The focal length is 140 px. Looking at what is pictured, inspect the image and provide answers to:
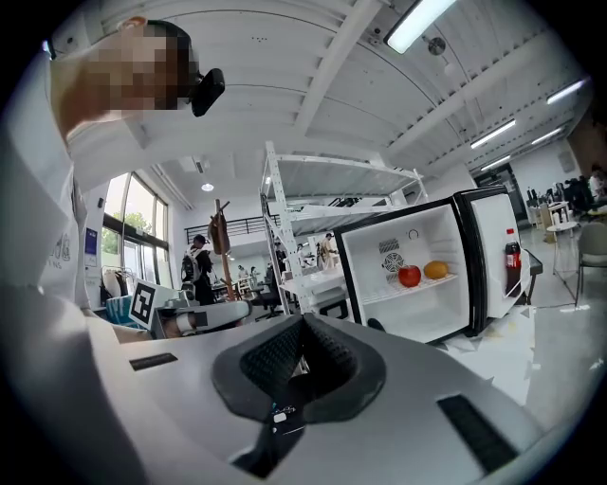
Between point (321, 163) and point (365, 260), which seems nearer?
point (365, 260)

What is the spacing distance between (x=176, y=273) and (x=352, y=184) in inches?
248.90

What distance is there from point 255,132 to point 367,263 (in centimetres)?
187.3

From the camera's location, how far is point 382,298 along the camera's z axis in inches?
15.99

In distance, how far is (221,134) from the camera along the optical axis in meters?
1.29

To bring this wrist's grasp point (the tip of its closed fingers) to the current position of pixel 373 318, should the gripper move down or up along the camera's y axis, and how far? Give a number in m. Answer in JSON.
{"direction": "down", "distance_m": 0.260}

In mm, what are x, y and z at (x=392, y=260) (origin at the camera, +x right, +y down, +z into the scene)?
(374, 77, 552)

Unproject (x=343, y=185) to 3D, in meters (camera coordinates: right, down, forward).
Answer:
(0.425, -0.619, 1.447)

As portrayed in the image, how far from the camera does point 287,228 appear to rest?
30.08 inches

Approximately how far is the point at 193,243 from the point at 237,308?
2.56 metres

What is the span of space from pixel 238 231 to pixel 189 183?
288.2cm

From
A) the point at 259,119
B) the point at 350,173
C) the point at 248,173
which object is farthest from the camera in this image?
the point at 248,173

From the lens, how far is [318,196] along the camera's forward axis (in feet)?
5.26

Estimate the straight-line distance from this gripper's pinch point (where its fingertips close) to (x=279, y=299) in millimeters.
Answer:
2089

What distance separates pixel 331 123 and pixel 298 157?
1396mm

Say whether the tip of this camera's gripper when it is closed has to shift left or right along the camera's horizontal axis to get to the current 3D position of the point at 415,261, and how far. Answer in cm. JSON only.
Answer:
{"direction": "right", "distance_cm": 48.8}

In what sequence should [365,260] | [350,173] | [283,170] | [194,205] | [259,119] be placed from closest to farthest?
[365,260], [283,170], [350,173], [259,119], [194,205]

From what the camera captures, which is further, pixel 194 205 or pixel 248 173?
pixel 194 205

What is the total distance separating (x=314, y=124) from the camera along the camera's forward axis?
5.350 ft

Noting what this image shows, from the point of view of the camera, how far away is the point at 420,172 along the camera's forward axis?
117.12 inches

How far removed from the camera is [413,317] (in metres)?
0.48

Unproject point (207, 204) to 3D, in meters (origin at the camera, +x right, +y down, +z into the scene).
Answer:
(-4.589, -1.841, 5.943)

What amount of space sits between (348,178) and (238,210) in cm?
611.2

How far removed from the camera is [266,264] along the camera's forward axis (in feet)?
19.98

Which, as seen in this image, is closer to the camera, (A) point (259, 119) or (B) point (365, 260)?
(B) point (365, 260)

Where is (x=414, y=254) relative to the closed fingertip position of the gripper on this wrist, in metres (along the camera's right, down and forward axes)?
(0.484, -0.003, 0.421)

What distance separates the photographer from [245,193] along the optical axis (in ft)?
20.42
